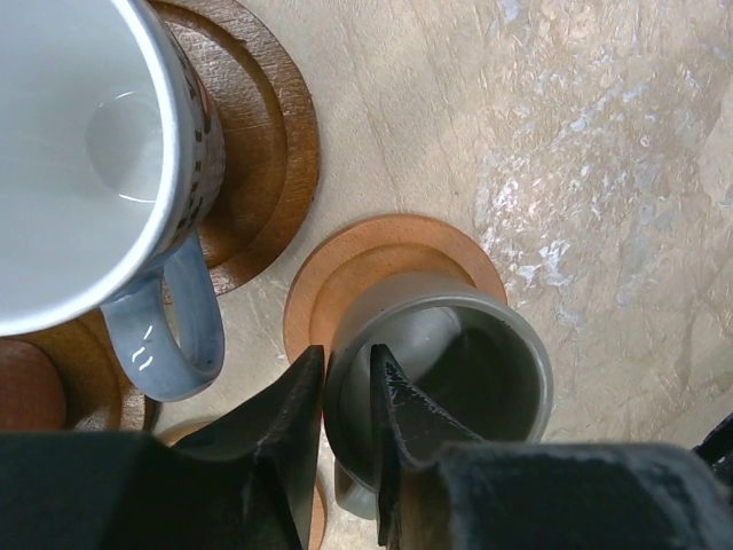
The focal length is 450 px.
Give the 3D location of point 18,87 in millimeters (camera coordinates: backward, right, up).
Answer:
(-110, -88, 47)

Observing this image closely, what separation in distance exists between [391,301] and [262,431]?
5.8 cm

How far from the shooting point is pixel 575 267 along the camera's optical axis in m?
0.184

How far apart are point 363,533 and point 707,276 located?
0.625 feet

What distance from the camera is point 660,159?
178mm

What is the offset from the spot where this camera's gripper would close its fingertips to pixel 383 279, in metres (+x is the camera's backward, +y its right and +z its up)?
(-0.021, 0.012, 0.025)

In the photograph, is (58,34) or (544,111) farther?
(544,111)

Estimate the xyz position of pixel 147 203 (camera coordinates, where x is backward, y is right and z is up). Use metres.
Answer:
(-0.147, -0.075, 0.025)

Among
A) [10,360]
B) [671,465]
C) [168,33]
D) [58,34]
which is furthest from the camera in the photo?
[10,360]

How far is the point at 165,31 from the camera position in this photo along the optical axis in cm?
7.4

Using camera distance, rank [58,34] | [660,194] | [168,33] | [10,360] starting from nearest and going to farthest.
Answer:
[168,33] < [58,34] < [10,360] < [660,194]

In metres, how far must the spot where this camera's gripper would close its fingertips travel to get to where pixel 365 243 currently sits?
0.043

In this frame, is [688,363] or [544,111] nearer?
[544,111]

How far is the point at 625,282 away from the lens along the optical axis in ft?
0.617

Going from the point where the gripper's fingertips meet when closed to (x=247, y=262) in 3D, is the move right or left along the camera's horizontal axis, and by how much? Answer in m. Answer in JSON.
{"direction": "left", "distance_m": 0.037}

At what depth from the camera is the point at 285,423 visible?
84 mm

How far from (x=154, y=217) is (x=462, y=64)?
0.434 feet

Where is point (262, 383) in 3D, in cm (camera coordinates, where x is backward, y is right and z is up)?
(-18.3, -4.5, -4.3)

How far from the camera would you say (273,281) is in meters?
0.174

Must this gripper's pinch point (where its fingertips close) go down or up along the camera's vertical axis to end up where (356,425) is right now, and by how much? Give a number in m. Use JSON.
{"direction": "down", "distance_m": 0.020}

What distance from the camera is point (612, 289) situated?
18.8 cm

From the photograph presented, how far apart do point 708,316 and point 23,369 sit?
0.271 m

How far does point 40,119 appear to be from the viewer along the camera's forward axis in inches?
4.75

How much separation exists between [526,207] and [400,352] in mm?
76

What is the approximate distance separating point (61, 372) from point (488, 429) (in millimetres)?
157

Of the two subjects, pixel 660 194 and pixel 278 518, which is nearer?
pixel 278 518

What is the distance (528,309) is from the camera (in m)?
0.187
